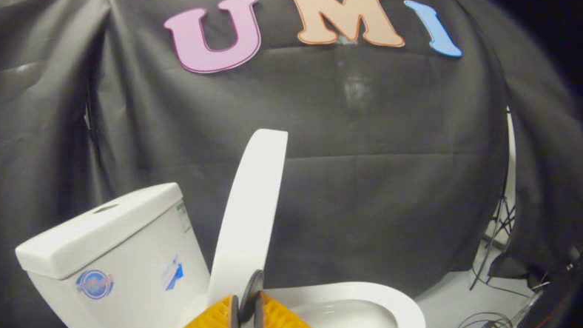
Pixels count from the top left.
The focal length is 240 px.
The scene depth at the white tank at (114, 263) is 8.2 inches.
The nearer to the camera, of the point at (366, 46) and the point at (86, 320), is the point at (86, 320).
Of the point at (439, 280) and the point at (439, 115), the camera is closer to the point at (439, 115).
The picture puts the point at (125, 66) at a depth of 25.3 inches.
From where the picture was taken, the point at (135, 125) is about 26.2 inches away.
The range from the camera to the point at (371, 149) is 27.6 inches.
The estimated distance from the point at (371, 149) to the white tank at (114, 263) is 27.2 inches.
